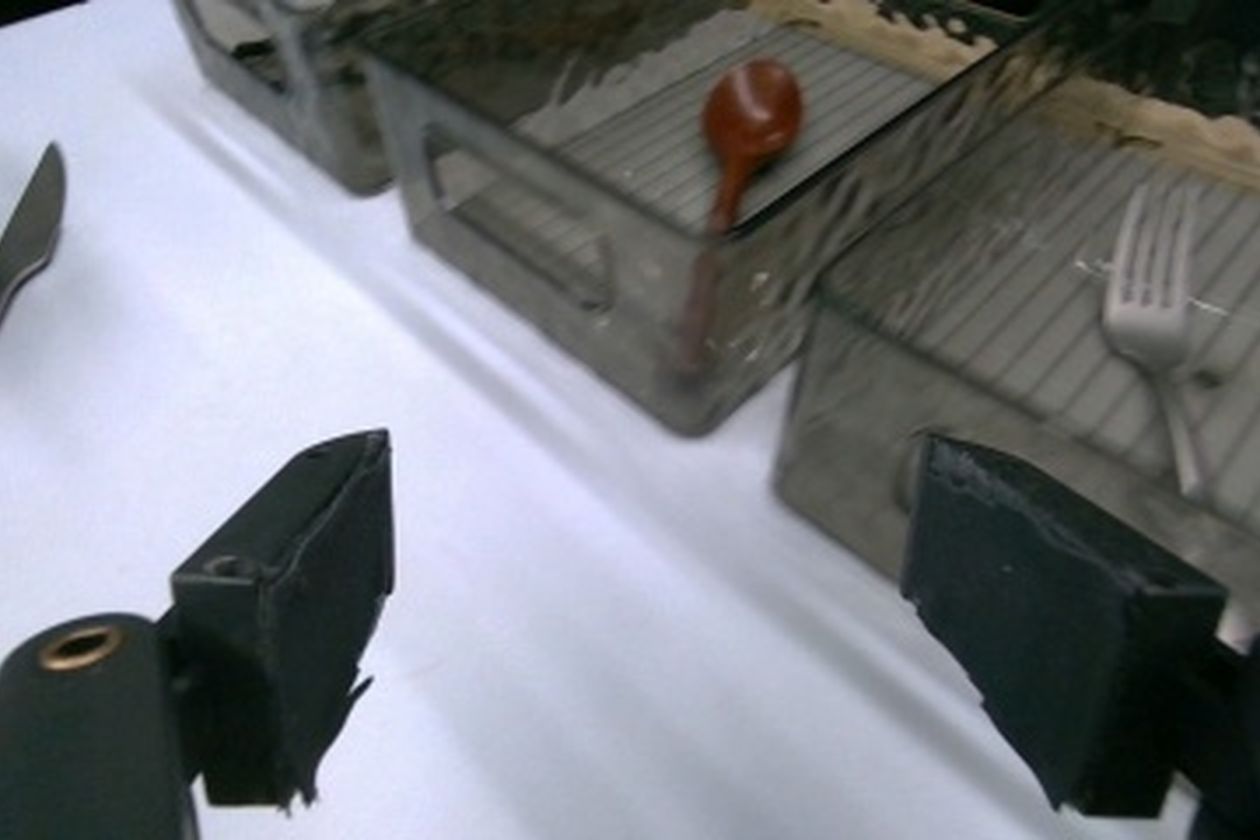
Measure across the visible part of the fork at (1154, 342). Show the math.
Actual span ~ 2.5 cm
Opposite edges: (1111, 344), (1188, 342)
Apparent span = sqrt((1188 - 1111)**2 + (344 - 342)**2) = 77 px
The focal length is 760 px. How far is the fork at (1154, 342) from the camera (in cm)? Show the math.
Distance = focal length * actual span / apparent span = 760 * 2.5 / 77 = 24.7 cm
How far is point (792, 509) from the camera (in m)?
0.21
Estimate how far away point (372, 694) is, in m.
0.19
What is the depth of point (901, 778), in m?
0.17
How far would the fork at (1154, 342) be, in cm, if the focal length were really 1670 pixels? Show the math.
Distance = focal length * actual span / apparent span = 1670 * 2.5 / 77 = 54.2 cm
